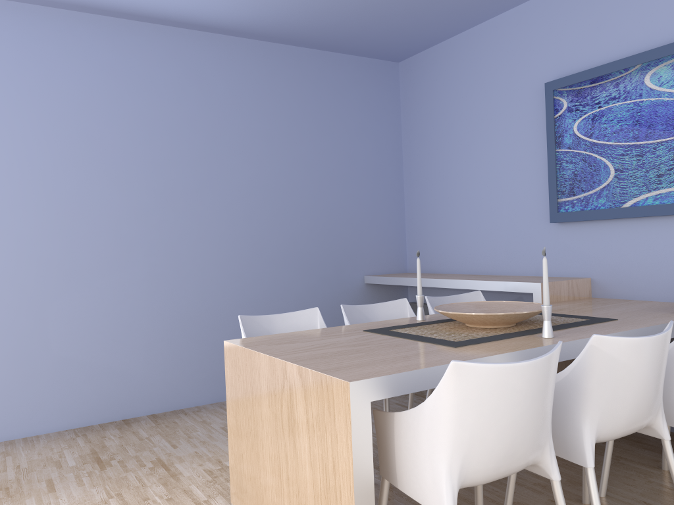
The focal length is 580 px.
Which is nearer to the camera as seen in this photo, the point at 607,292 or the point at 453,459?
the point at 453,459

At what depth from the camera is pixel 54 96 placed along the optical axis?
3714mm

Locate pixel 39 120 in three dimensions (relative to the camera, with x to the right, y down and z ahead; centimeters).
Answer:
(-187, -83, 367)

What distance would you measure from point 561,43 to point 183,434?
134 inches

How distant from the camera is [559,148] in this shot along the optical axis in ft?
12.1

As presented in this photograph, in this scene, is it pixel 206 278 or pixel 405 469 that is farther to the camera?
pixel 206 278

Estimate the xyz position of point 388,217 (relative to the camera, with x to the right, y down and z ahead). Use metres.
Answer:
(0.45, -0.31, 5.07)

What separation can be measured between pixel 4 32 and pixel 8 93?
1.23 feet

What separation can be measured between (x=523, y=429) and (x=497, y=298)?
273 cm

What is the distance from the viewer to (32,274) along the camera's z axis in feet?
11.9

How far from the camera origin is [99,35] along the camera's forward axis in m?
3.86

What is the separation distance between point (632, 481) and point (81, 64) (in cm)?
392

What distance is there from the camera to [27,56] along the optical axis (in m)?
3.64

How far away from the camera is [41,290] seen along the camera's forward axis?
3.66 metres

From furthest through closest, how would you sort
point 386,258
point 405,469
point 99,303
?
point 386,258 → point 99,303 → point 405,469

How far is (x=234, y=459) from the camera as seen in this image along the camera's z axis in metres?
2.44

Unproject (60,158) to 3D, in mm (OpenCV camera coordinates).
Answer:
(-1764, -599, 3729)

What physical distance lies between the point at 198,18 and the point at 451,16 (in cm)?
176

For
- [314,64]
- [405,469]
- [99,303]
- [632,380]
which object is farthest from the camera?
[314,64]

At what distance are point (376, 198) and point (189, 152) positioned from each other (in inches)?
64.9

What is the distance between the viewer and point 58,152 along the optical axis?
373 centimetres

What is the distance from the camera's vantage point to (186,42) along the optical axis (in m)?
4.16
